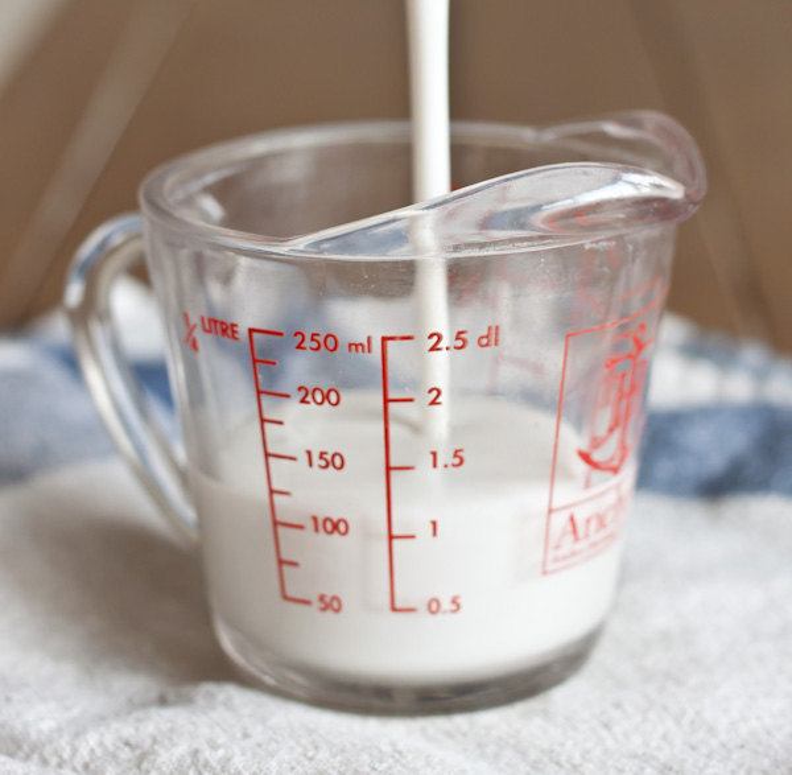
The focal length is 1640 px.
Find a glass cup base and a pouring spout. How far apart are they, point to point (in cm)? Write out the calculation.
Glass cup base: pixel (400, 695), depth ≈ 27.6 cm
Pouring spout: pixel (544, 196), depth ≈ 24.5 cm
Offset across the image ≈ 8.3 cm
Depth offset = 27.6 - 24.5 = 3.1 cm
Total distance = √(offset across the image² + depth offset²) = √(8.3² + 3.1²) = 8.9 cm
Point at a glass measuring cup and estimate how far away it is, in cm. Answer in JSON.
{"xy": [355, 403], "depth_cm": 25.7}
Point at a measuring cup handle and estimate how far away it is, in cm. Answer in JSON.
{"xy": [116, 367], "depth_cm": 31.2}
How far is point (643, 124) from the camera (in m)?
0.294
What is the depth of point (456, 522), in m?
0.260
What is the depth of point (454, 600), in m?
0.266
